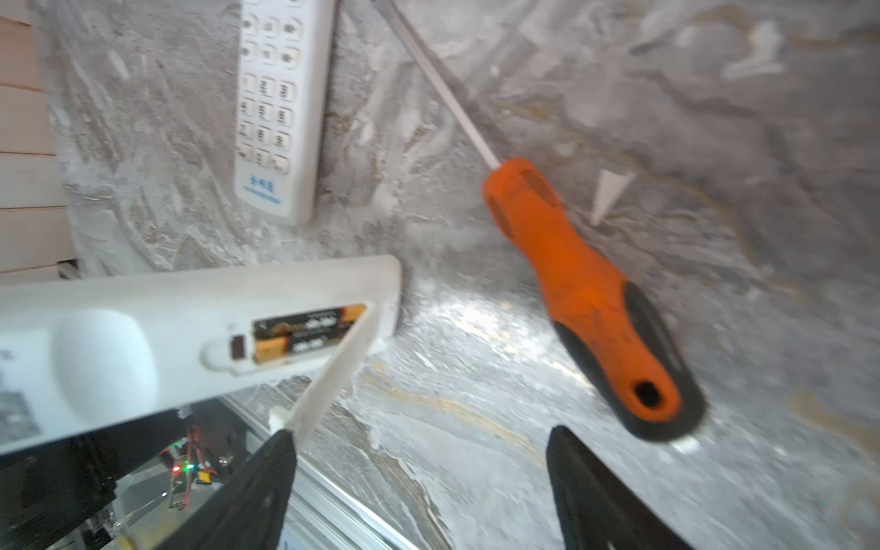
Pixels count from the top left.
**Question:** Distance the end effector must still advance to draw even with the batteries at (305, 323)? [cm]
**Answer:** About 4.1 cm.

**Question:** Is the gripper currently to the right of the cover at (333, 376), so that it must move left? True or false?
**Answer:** True.

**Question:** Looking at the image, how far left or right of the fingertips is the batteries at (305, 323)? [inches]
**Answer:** Left by 1.8 in.

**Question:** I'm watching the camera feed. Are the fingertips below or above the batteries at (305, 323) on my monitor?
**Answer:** Below.

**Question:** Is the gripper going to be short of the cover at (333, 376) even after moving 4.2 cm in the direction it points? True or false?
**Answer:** False.

